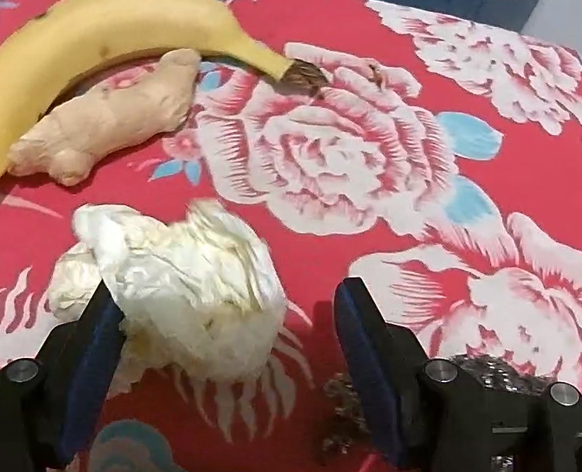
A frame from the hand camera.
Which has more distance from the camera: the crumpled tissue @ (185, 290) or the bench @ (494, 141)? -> The bench is further.
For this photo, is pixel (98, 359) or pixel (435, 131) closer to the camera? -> Pretty sure it's pixel (98, 359).
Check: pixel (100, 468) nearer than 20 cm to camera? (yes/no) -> yes
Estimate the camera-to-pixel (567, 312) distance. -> Roughly 16.7 cm from the viewpoint.
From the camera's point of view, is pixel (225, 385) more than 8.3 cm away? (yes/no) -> yes
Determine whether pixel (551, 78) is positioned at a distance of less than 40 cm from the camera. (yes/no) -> yes
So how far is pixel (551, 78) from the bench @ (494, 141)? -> They're about 10.7 cm apart.
